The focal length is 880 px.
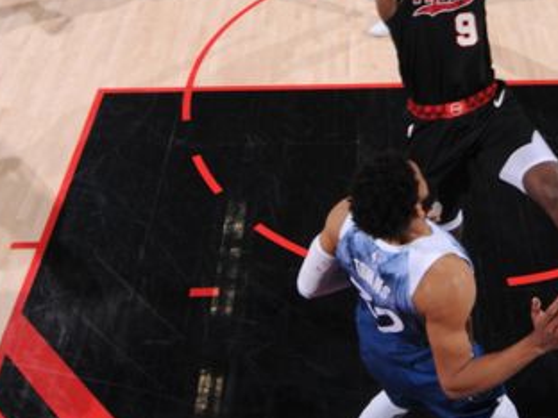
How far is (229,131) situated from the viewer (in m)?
5.40

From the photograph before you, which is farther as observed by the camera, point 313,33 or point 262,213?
point 313,33

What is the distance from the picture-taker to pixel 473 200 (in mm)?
4824

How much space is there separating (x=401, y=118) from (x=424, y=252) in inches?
110

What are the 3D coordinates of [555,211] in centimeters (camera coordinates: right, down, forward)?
(117, 1, 363)

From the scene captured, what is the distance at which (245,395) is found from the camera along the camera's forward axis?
405 centimetres

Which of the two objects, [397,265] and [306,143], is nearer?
[397,265]

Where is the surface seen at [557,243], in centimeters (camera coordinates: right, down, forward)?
(147, 18, 456)

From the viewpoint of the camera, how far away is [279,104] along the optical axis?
5.56m

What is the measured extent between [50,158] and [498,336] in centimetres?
285

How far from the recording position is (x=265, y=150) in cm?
524

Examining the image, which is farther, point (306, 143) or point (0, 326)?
point (306, 143)

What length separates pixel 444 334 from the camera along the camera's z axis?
265 centimetres

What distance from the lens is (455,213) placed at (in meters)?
4.26

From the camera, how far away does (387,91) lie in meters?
5.60

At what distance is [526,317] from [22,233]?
8.92ft

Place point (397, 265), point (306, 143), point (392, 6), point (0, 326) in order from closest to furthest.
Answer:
point (397, 265) → point (392, 6) → point (0, 326) → point (306, 143)

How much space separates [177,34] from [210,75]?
602mm

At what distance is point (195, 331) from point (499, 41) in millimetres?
3108

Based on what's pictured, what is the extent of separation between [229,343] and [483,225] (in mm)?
1504

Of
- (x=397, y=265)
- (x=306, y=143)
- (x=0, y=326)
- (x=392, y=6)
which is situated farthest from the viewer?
(x=306, y=143)

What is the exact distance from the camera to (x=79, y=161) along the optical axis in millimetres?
5319

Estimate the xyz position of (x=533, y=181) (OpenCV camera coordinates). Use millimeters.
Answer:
(1100, -120, 3706)
